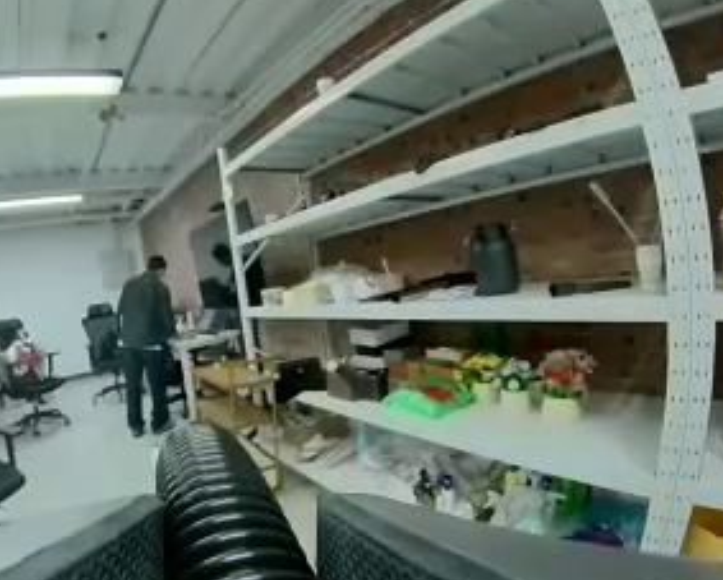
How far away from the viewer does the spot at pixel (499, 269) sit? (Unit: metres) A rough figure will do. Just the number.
1.2
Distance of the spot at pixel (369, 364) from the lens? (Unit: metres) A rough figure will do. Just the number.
2.0
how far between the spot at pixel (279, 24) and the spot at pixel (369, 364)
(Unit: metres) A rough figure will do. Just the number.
2.3
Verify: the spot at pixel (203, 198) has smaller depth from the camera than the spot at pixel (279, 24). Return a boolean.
false
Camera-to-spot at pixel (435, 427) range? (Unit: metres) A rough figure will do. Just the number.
1.3
